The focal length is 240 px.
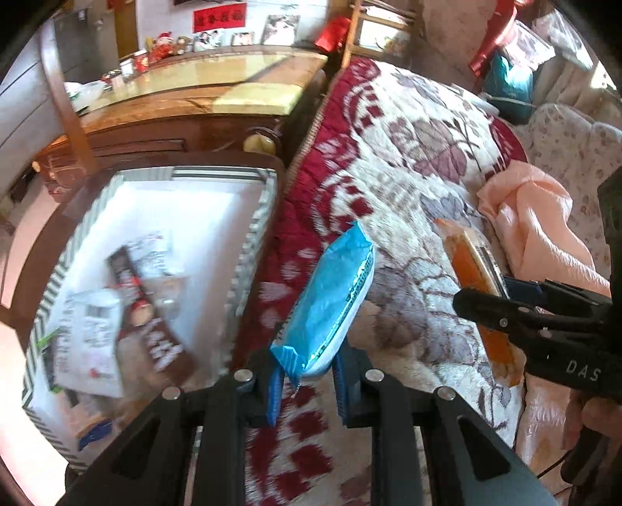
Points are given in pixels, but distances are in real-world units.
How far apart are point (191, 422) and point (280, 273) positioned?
0.176 m

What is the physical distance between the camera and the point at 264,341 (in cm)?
19.3

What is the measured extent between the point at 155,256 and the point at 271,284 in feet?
0.371

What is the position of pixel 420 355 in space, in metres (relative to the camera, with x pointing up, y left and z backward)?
(-0.078, -0.100, -0.185)

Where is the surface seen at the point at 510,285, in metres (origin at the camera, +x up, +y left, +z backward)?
(-0.013, -0.153, -0.132)

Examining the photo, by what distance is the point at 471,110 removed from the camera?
37.8cm

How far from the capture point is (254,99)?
0.393 meters

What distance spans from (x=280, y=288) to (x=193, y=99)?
0.499 m

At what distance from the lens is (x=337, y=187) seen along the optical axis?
294mm

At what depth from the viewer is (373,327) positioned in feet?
0.623

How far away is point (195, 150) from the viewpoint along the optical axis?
52.3cm

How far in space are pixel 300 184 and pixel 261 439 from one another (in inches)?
11.53

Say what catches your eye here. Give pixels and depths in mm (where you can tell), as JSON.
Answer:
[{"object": "peach cloth", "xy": [544, 234]}, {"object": "floral blanket", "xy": [408, 167], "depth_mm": 366}, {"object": "wooden cabinet", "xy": [175, 120], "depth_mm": 432}, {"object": "striped-rim box", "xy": [248, 248], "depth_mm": 175}, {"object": "blue snack packet", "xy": [334, 296], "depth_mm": 94}]

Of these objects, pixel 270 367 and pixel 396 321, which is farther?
pixel 396 321

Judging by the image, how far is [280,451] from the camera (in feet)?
0.476

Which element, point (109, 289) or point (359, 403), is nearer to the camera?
point (359, 403)

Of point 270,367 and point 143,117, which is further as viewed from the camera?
point 143,117

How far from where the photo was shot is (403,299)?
214mm
